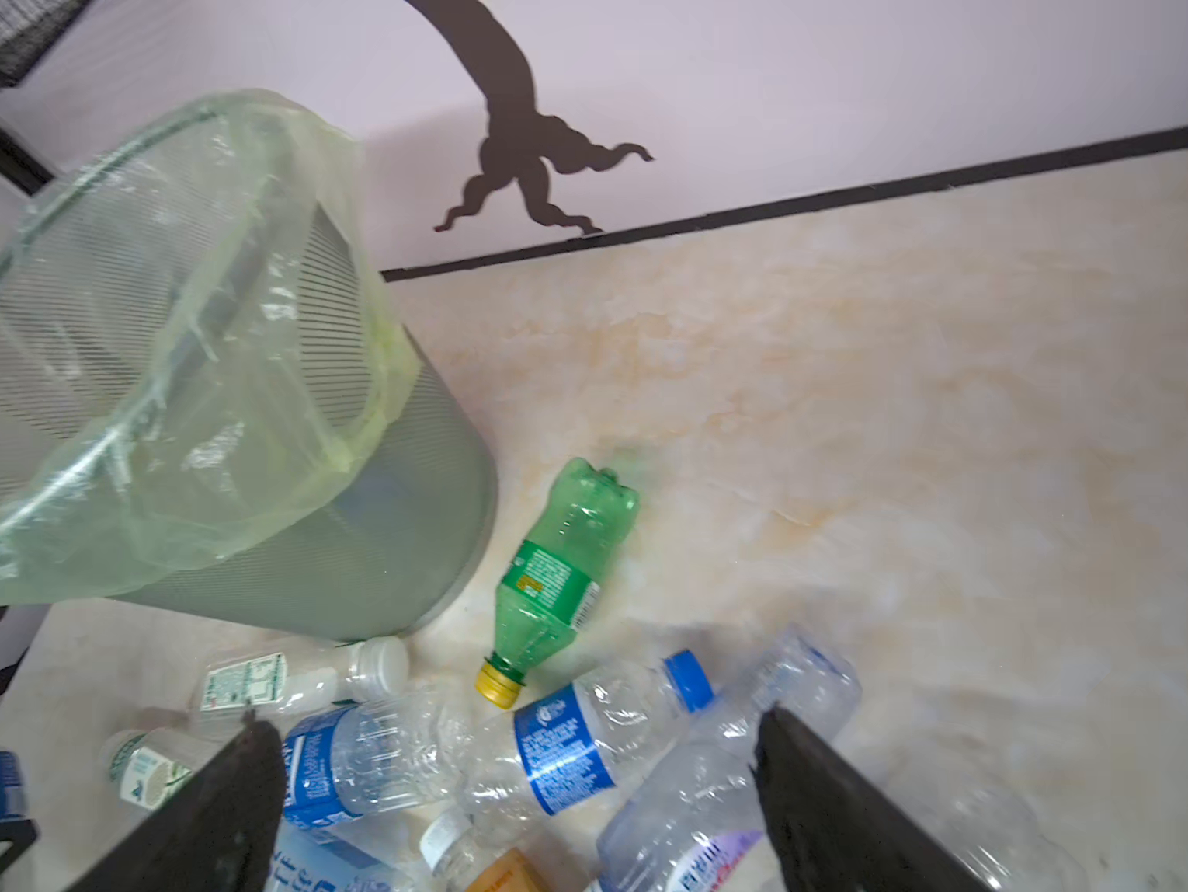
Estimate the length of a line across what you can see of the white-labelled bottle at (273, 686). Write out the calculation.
Real span: about 17.0 cm
Edge pixels: (191, 707), (407, 653)
Span in the image = sqrt((407 - 191)^2 + (707 - 653)^2) = 223 px
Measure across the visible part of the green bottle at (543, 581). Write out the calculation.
Real span: about 5.9 cm
Edge pixels: (510, 564), (592, 608)
Span in the image = sqrt((592 - 510)^2 + (608 - 564)^2) = 93 px
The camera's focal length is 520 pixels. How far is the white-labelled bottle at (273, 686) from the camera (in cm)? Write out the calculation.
Distance from the camera = focal length * real span / span in the image = 520 * 17.0 / 223 = 39.6 cm
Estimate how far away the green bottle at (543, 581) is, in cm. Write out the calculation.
Distance from the camera = focal length * real span / span in the image = 520 * 5.9 / 93 = 33.0 cm
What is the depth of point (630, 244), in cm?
51.5
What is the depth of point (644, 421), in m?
0.423
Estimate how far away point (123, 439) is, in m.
0.176
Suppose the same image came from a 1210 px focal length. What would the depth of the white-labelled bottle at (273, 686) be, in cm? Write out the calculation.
Distance from the camera = focal length * real span / span in the image = 1210 * 17.0 / 223 = 92.2 cm
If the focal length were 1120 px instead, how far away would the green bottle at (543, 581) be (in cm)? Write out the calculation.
Distance from the camera = focal length * real span / span in the image = 1120 * 5.9 / 93 = 71.1 cm
